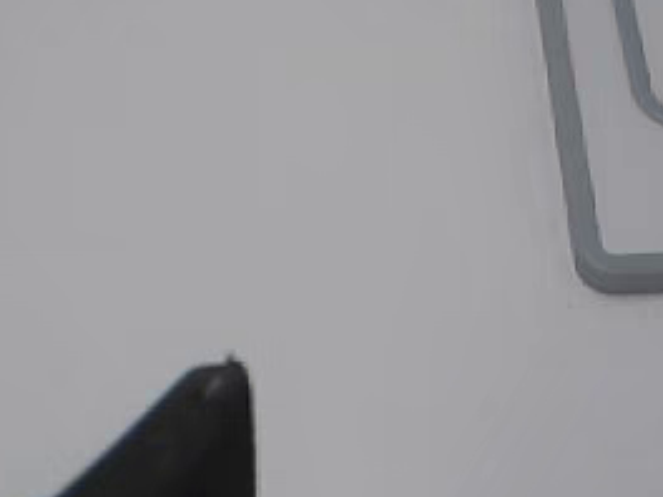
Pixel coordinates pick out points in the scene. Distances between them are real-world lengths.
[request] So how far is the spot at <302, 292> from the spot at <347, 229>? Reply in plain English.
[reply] Straight line: 0.027 metres.
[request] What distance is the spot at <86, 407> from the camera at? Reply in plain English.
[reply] 0.383 metres or so.
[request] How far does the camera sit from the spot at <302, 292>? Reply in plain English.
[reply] The camera is 0.399 metres from the spot at <302, 292>.
